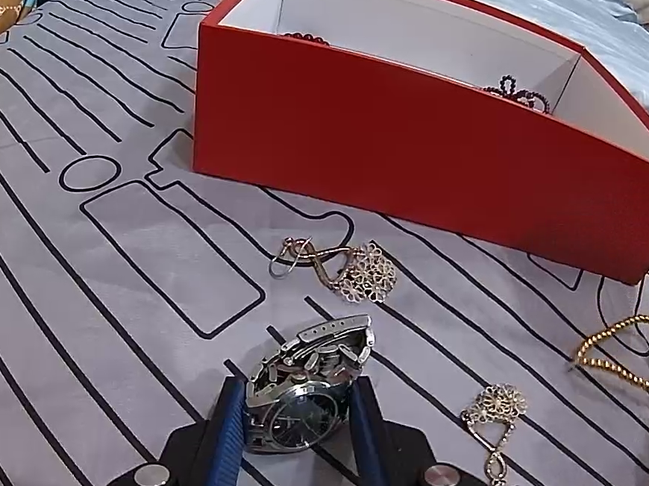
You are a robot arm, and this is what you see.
The silver watch remains still. In the picture, must the red box at pixel (x=383, y=121) travel down or up to get to it?
Answer:
down
Is the silver watch narrow enough to fit in a gripper that opens to 6 centimetres?
Answer:
yes
